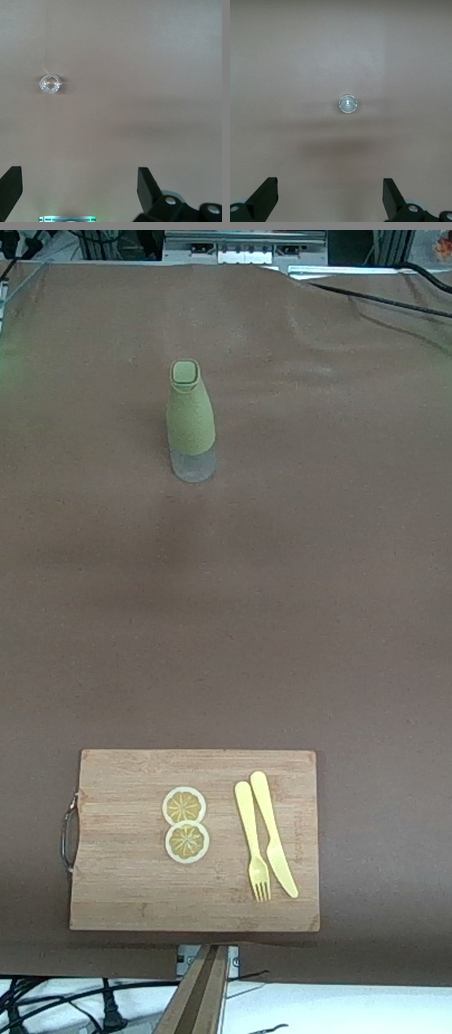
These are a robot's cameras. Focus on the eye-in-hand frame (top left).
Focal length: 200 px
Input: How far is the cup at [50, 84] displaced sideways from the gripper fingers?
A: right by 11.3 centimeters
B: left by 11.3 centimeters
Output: B
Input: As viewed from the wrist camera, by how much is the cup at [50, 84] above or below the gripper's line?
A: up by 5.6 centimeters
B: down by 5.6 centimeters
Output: A
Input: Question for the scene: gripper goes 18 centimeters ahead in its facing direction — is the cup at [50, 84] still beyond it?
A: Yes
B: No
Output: A
